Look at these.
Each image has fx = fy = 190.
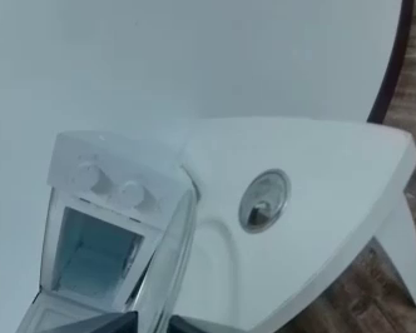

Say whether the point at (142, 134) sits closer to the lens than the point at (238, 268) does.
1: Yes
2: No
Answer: 2
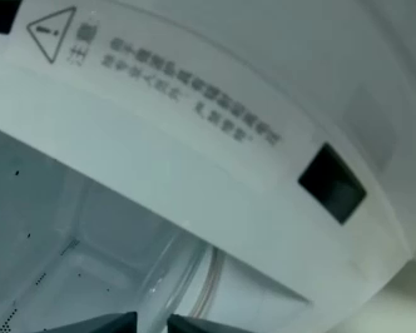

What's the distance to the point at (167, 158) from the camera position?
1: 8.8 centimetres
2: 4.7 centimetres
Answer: 2
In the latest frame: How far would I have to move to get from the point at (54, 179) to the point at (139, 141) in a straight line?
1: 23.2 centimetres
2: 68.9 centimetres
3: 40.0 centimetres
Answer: 1
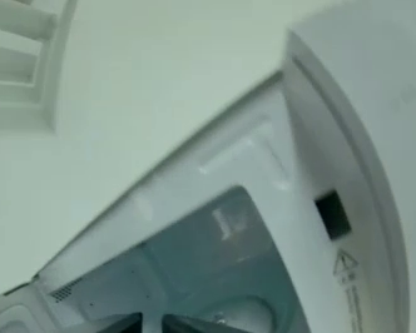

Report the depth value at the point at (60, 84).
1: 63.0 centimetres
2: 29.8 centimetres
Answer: 1
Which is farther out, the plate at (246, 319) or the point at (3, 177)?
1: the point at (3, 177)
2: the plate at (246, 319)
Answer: 1
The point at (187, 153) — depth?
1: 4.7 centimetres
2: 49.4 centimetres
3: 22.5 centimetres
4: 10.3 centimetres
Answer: 4
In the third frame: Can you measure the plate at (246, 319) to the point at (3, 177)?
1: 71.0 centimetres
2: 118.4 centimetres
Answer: 1
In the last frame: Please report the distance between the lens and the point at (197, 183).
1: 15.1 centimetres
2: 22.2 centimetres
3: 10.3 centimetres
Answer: 3
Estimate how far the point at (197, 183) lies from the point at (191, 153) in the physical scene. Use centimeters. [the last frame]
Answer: 1.6 centimetres.
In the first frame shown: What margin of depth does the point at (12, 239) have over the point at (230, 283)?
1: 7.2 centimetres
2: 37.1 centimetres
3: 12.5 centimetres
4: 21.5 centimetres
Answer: 2
